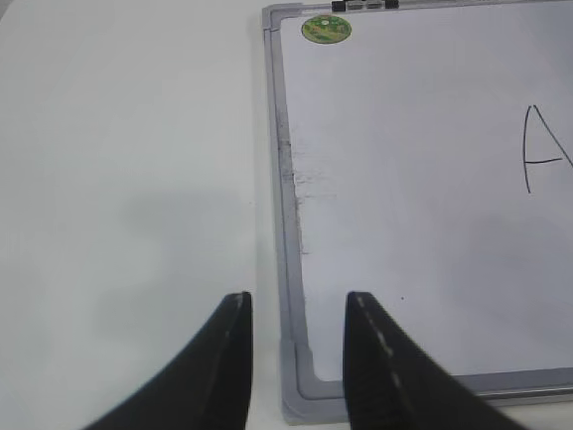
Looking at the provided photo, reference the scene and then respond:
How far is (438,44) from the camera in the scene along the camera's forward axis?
1.649 ft

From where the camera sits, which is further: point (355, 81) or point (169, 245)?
point (355, 81)

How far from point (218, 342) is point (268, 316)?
0.245 m

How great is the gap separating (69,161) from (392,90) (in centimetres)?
30.0

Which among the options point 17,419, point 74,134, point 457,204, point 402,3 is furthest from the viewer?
point 402,3

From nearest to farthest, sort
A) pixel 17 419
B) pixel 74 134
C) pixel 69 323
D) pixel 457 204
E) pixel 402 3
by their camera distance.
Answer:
pixel 17 419 → pixel 69 323 → pixel 457 204 → pixel 74 134 → pixel 402 3

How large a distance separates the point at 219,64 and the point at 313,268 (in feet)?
0.853

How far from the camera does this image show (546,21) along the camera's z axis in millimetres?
518

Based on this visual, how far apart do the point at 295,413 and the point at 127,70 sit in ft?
1.232

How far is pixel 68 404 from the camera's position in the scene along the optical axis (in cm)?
30.3

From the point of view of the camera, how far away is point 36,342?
327 millimetres

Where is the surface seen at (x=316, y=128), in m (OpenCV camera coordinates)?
(0.027, -0.078, 0.435)

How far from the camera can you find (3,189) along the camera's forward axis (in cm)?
40.7

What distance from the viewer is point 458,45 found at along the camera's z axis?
500 mm

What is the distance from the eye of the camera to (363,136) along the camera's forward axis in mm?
427

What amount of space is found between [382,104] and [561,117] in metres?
0.156

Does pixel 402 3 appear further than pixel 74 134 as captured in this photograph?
Yes

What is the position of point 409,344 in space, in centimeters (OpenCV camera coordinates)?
(2.3, 2.4, 9.4)

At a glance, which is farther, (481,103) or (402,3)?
(402,3)

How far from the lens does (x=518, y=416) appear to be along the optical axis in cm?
29.3

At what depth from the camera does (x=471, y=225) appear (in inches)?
14.49

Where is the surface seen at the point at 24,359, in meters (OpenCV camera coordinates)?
(-0.168, 0.093, 0.321)

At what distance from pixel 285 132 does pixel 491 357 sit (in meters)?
0.242
